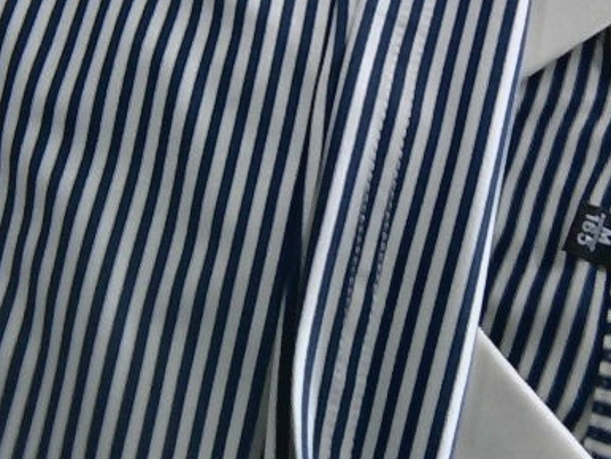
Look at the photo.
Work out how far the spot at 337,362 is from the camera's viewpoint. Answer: 7.4 inches
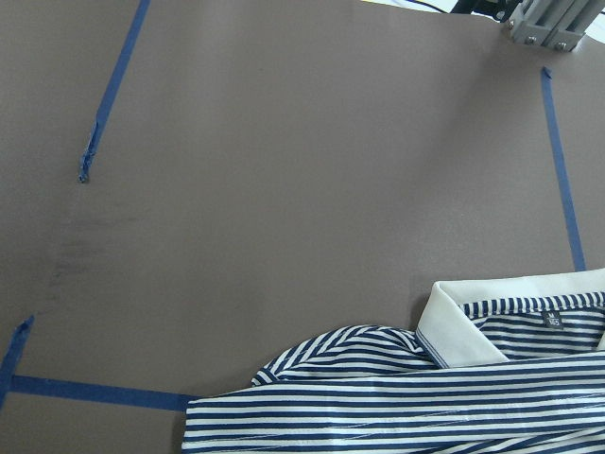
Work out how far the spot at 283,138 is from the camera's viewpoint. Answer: 14.6 inches
